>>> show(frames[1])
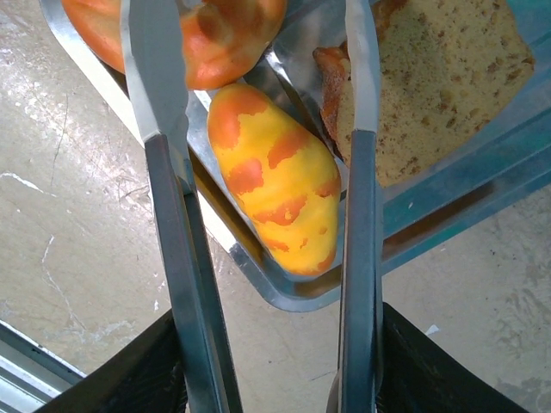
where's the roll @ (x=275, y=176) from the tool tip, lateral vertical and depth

It's 3 mm left, 5 mm up and 90 mm forward.

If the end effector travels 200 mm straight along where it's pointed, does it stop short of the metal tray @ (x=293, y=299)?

No

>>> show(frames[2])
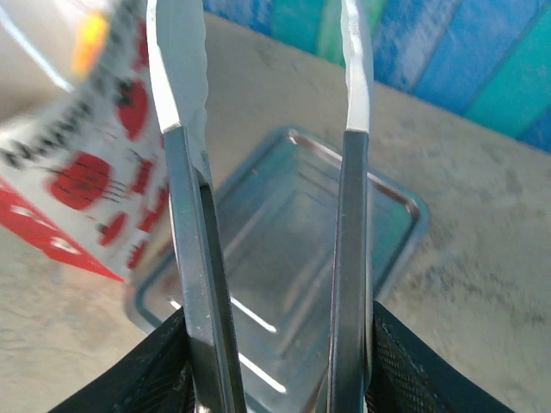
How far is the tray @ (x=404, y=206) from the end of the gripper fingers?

It's 419 mm.

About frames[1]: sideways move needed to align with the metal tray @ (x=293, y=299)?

9 mm right, more or less.

